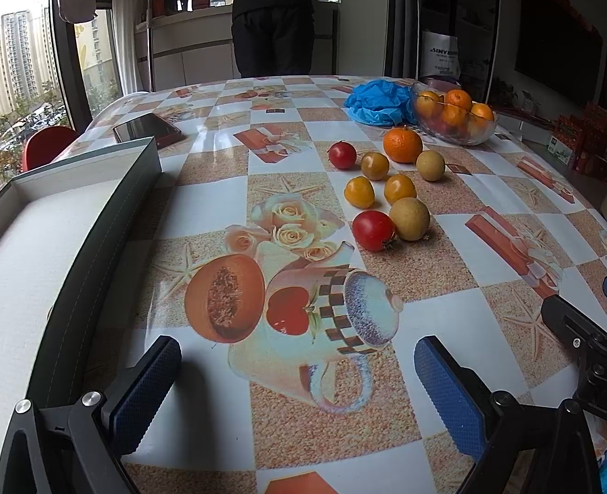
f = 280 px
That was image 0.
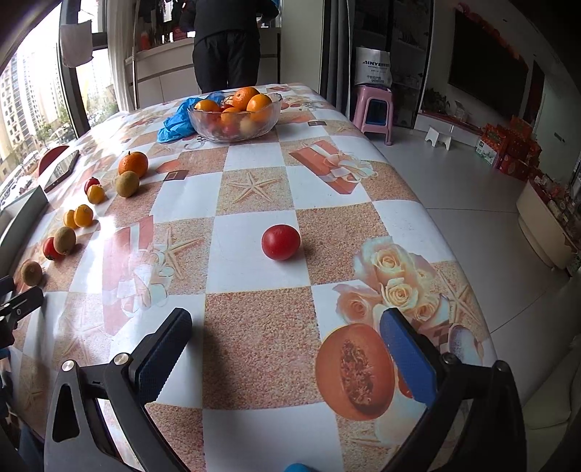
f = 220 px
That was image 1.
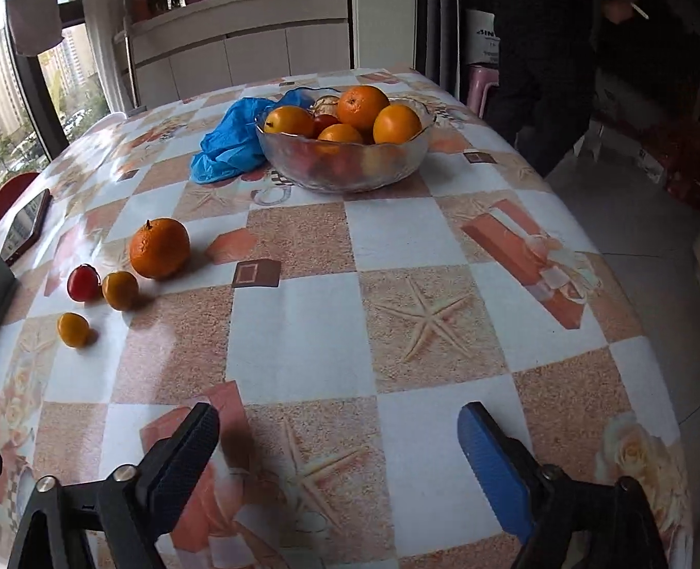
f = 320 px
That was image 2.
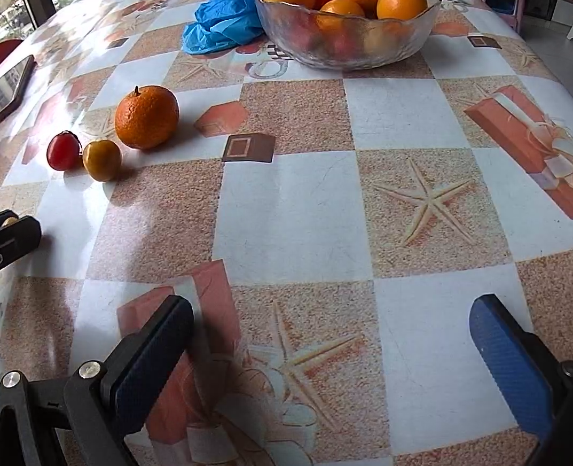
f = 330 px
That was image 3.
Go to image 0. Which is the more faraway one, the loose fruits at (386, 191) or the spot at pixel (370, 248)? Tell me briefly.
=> Looks like the loose fruits at (386, 191).
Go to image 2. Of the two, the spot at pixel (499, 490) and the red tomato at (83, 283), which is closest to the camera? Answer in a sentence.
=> The spot at pixel (499, 490) is the nearer one.
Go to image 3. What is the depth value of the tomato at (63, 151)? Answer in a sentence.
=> The tomato at (63, 151) sits about 16.1 centimetres away.
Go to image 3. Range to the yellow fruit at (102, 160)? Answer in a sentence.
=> The yellow fruit at (102, 160) sits about 14.8 centimetres away.
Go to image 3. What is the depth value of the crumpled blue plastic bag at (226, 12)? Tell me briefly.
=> Somewhere near 20.7 centimetres.
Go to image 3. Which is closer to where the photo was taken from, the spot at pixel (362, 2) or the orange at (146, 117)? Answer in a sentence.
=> The orange at (146, 117) is nearer.
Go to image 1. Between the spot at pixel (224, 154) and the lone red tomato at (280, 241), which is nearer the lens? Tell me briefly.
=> The lone red tomato at (280, 241).
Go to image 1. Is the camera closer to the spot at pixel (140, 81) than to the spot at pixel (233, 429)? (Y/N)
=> N
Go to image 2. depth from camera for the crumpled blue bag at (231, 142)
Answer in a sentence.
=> The depth is 22.6 centimetres.
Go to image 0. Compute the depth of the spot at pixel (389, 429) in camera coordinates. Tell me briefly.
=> Roughly 8.7 centimetres from the viewpoint.
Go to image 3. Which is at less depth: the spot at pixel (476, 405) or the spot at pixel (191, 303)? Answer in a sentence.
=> The spot at pixel (476, 405) is in front.
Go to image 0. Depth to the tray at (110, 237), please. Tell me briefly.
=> About 13.7 centimetres from the camera.
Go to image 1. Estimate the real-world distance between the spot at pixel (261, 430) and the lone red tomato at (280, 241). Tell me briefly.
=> Best guess: 10.0 centimetres.
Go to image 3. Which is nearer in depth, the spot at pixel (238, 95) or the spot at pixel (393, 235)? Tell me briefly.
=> Should be the spot at pixel (393, 235).
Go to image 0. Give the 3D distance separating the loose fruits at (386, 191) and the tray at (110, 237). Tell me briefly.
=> Estimated: 17.9 centimetres.
